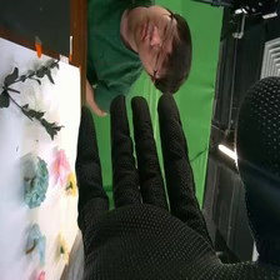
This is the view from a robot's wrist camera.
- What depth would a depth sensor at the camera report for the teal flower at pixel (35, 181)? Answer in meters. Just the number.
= 0.216
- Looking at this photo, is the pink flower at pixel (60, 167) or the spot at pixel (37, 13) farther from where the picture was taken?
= pink flower at pixel (60, 167)
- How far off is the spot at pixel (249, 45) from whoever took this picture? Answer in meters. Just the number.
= 2.112
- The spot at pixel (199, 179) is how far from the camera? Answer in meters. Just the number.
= 1.535
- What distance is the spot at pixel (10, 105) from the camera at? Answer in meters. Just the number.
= 0.188
